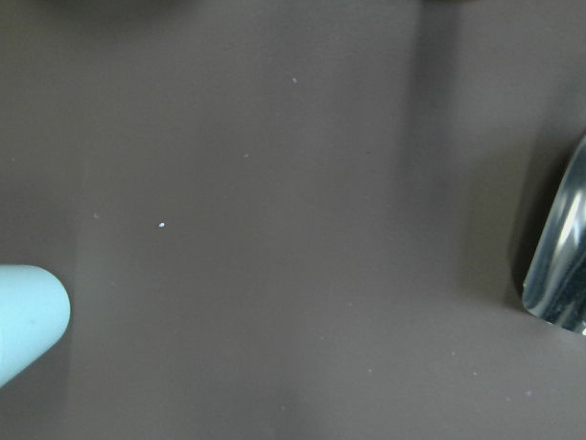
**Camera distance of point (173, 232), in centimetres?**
29.1 cm

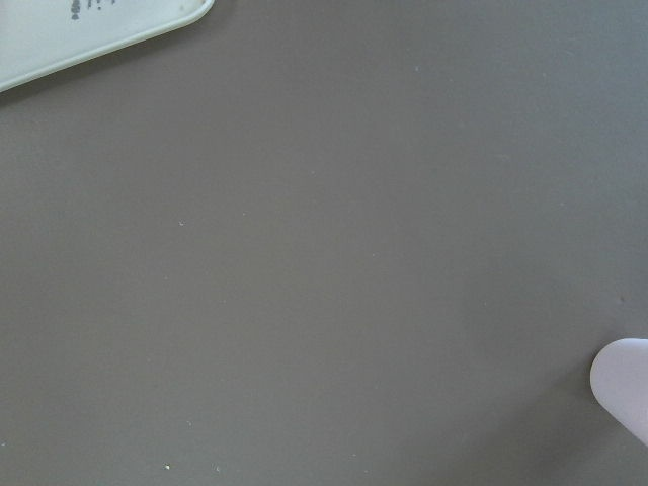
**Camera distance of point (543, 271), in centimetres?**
34.6 cm

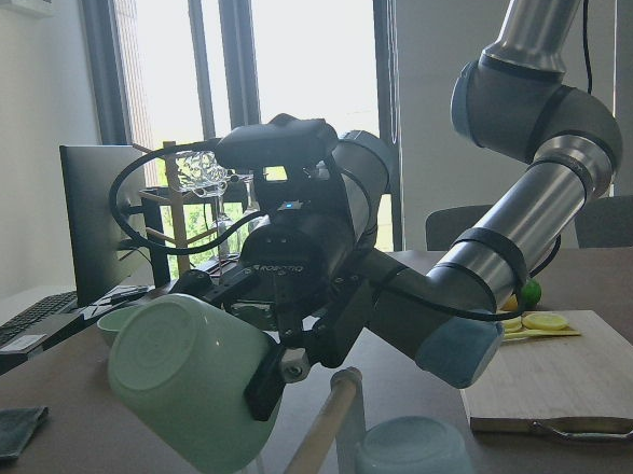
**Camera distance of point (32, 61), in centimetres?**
251.9 cm

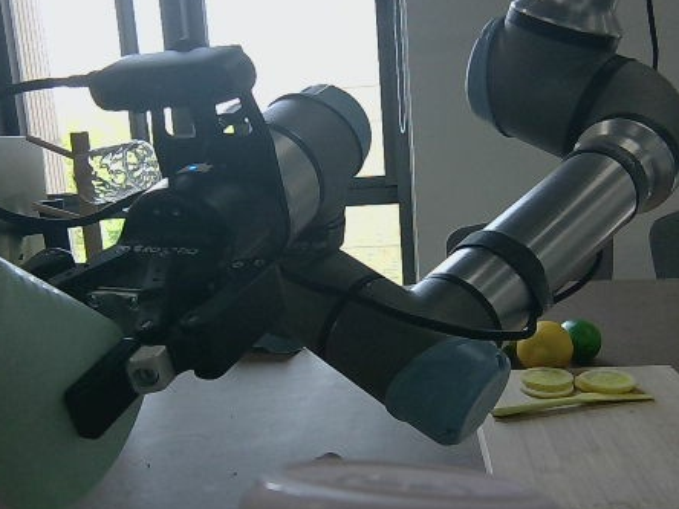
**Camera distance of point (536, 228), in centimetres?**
50.4 cm

